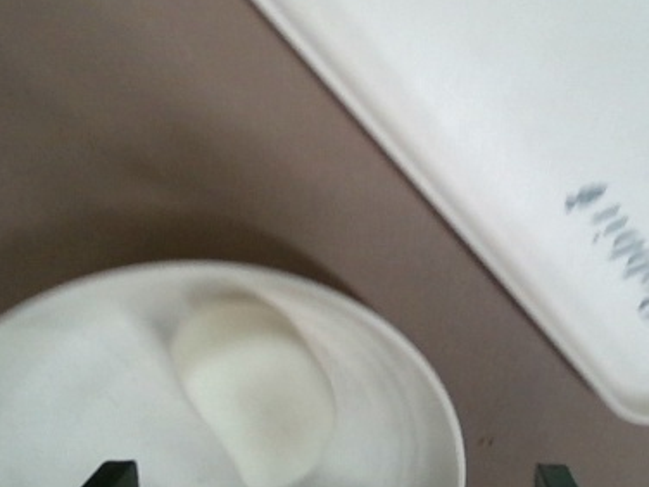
Q: Quick check: width of the bun seen at [252, 391] (cm)?
A: 4.4 cm
Q: At what distance from the camera does the bun seen at [252, 391] appear (cm)?
A: 23.6 cm
Q: how far away is the plate seen at [390, 417] from the camera in this shot
(Unit: cm)
A: 26.2 cm
